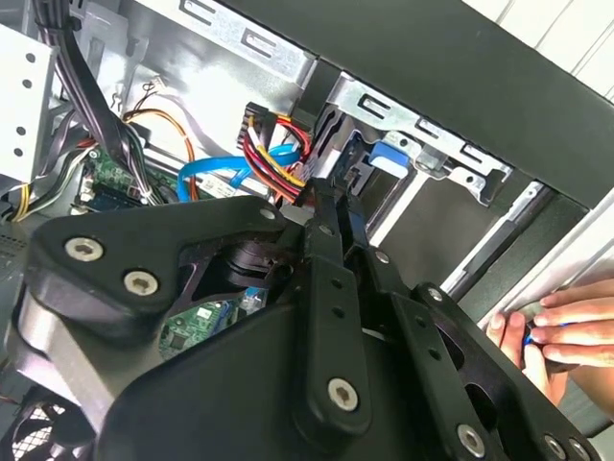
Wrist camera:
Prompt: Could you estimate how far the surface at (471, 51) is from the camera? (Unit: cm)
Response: 12.9 cm

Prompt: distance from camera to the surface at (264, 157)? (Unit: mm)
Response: 163 mm

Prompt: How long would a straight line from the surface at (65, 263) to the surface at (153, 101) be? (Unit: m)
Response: 0.269 m

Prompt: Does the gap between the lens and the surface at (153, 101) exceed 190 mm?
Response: yep

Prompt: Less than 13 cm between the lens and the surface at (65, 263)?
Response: yep

